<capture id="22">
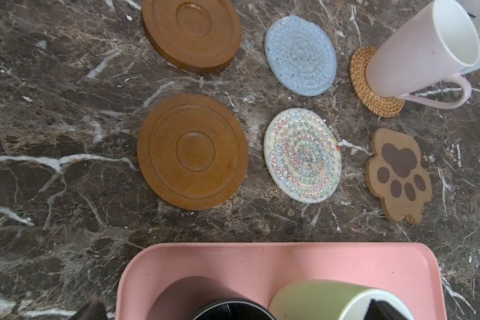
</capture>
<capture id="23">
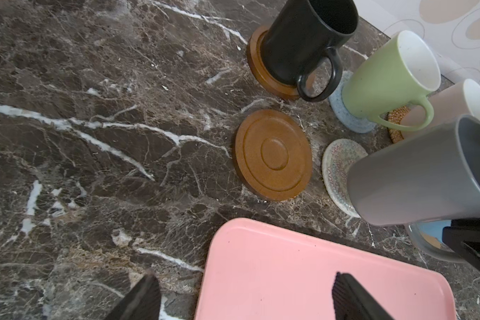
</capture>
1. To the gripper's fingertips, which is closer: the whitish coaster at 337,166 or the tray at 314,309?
the tray
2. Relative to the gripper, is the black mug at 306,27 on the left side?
no
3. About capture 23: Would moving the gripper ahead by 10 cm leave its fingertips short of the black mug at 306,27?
yes
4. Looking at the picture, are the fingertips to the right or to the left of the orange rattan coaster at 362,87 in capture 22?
left
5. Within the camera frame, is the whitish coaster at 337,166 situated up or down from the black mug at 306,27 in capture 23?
down
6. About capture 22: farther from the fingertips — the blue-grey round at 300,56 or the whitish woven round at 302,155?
the blue-grey round
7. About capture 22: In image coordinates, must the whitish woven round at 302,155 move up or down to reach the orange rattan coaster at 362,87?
up
